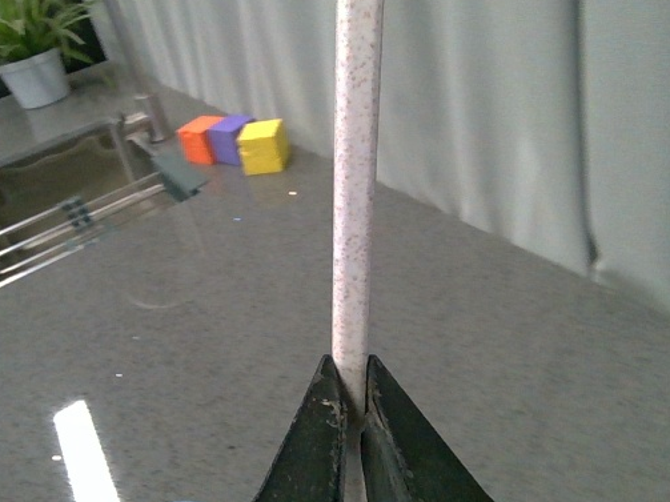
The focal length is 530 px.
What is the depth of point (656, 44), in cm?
34.4
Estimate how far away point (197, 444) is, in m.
0.420
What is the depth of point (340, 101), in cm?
7.9
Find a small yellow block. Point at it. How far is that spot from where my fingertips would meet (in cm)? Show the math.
Where the fingertips would meet: at (334, 371), depth ≈ 10.0 cm
Small yellow block: at (263, 145), depth ≈ 77.7 cm
Ahead = object depth - fingertip depth = 77.7 - 10.0 = 67.7 cm
Right of the fingertips ≈ -5.1 cm
Down from the fingertips ≈ -17.9 cm
Straight-line distance = √(ahead² + right² + down²) = √(67.7² + (-5.1)² + (-17.9)²) = 70.2 cm
